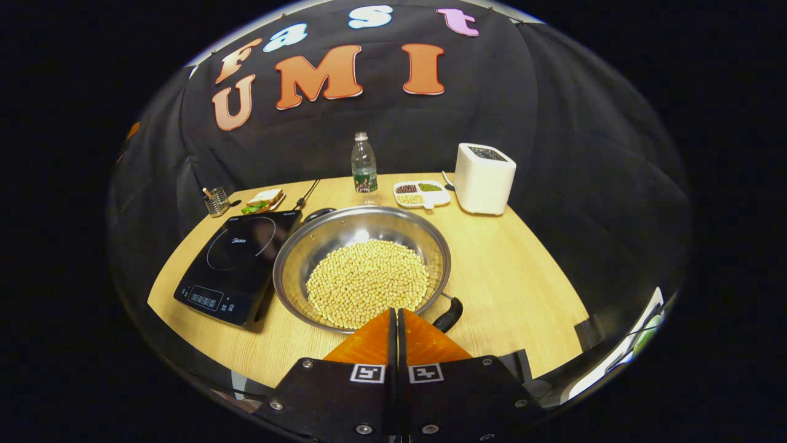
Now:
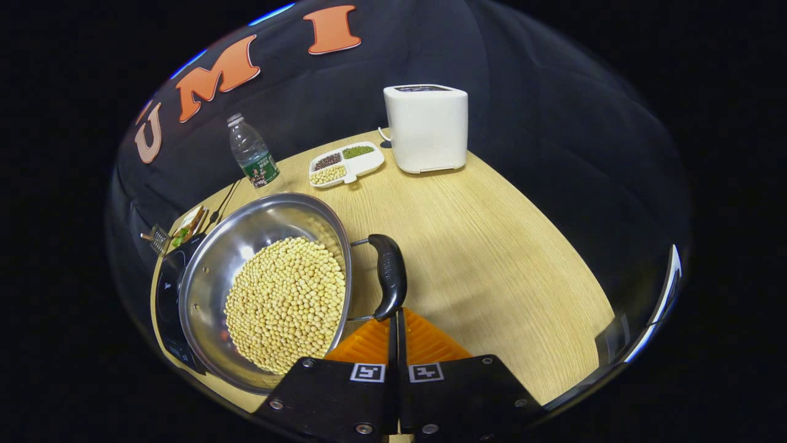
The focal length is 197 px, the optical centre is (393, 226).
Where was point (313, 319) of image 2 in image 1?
[400, 279]
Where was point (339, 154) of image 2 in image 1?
[415, 185]
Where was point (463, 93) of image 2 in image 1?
[514, 165]
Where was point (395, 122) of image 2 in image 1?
[464, 175]
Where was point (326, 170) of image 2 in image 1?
[410, 195]
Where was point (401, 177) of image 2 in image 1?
[460, 213]
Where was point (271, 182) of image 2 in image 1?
[371, 192]
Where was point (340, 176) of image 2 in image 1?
[420, 202]
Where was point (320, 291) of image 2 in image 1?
[407, 264]
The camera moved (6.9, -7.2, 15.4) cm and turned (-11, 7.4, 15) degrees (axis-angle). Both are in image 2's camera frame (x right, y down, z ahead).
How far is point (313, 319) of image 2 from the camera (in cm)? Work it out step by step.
In image 1: (400, 279)
Lens distortion: too large to triangulate
Depth ≈ 17.0 cm
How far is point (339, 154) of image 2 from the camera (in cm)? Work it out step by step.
In image 1: (415, 185)
Lens distortion: too large to triangulate
Depth ≈ 42.3 cm
